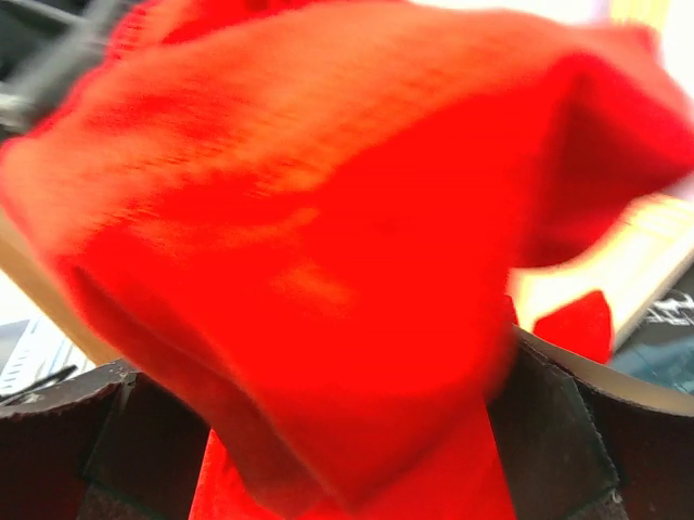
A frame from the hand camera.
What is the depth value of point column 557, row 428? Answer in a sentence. In camera coordinates, point column 557, row 428 has a depth of 8.7 centimeters.
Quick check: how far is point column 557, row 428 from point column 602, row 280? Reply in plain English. Straight-line distance, point column 557, row 428 to point column 602, row 280: 45.5 centimeters.
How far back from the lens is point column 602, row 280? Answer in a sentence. Point column 602, row 280 sits 47.4 centimeters from the camera.
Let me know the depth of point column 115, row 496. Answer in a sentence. In camera coordinates, point column 115, row 496 has a depth of 8.0 centimeters.
